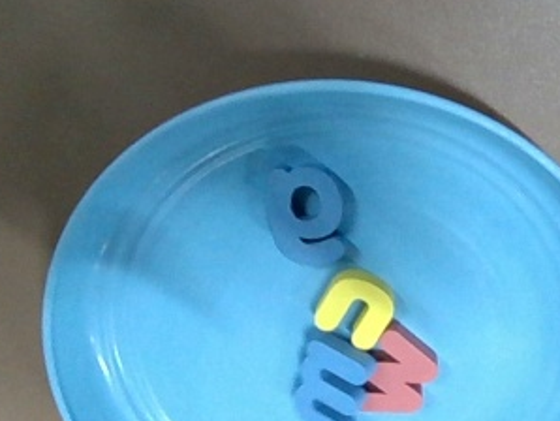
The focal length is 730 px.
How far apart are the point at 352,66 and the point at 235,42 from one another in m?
0.036

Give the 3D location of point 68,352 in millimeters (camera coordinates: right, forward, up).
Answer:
(-70, 254, -48)

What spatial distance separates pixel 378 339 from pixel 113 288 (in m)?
0.090

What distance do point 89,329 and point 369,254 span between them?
3.85 inches

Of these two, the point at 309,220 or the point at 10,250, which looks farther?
the point at 10,250

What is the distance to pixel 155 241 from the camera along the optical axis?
0.247 metres

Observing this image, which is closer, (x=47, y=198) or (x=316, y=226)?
(x=316, y=226)

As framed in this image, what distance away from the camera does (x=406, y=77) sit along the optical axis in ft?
0.731

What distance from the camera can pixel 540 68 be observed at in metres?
0.214

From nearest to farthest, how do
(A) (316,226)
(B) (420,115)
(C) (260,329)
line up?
(B) (420,115), (A) (316,226), (C) (260,329)

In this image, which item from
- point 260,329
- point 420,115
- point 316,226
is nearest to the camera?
point 420,115

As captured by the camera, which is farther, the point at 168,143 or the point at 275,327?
the point at 275,327

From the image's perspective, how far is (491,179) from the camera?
0.219 m

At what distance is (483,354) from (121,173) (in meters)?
0.133

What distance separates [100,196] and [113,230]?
0.016 meters

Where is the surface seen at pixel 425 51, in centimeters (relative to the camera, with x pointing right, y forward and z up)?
(4.4, 21.9, 4.8)

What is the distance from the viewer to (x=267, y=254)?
0.809ft

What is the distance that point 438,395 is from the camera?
0.254m

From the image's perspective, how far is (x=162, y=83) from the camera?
23.7 cm

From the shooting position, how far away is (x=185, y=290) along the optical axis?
0.836 feet

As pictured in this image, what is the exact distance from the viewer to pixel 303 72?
228mm

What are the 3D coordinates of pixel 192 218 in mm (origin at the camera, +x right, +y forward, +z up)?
(-27, 243, -3)
